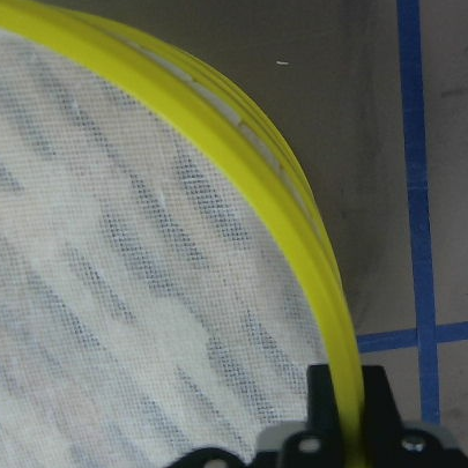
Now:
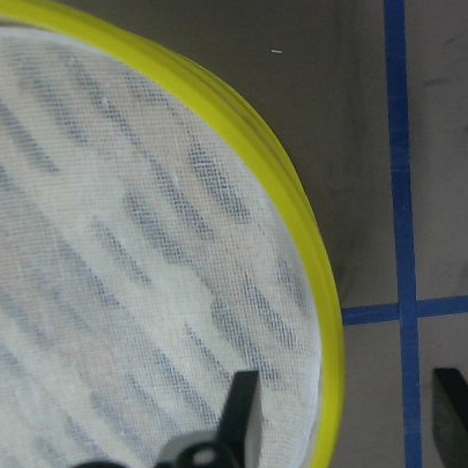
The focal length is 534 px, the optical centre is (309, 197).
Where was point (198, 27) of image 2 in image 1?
[192, 30]
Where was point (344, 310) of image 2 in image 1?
[359, 339]
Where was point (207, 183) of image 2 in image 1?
[201, 204]
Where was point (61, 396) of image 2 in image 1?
[36, 451]
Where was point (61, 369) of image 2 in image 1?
[35, 419]
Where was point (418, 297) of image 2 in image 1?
[438, 322]
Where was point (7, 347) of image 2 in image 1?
out of view
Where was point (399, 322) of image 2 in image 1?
[417, 349]
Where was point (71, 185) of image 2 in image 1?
[43, 208]
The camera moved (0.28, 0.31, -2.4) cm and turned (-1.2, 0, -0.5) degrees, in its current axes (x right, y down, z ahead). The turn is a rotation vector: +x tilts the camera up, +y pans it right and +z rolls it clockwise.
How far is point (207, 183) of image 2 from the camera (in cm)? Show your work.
Same point in image 1: (201, 204)
Lens distortion: small
Without the rotation = (201, 204) rotated by (1.2, 0, 0.5) degrees = (201, 192)
Shift in y = 192 - 183 = 9 px, too small to triangulate
Depth by eye ~ 17.6 cm
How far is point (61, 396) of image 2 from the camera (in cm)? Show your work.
Same point in image 1: (36, 451)
Lens distortion: small
Without the rotation = (36, 451) rotated by (1.2, 0, 0.5) degrees = (36, 435)
Shift in y = 435 - 396 = 39 px
Pixels from centre = 435 - 197 = 238 px
Depth = (focal length * move down - pixels from centre * move ahead) / shift = (534 * 0.31 - 238 * (-2.4)) / 39 = (165.54 - (-571.2)) / 39 = 736.74 / 39 = 18.9 cm
